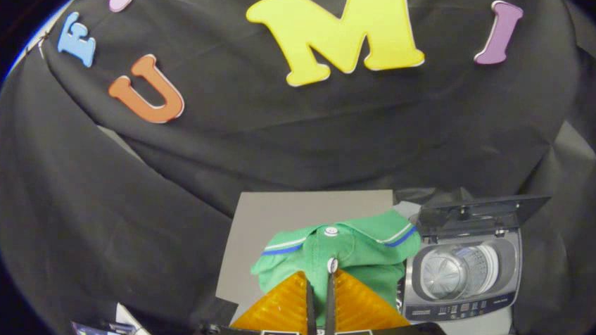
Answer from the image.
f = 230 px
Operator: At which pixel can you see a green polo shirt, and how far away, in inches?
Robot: <363, 249>, 5.2 inches
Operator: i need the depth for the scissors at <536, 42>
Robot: not visible
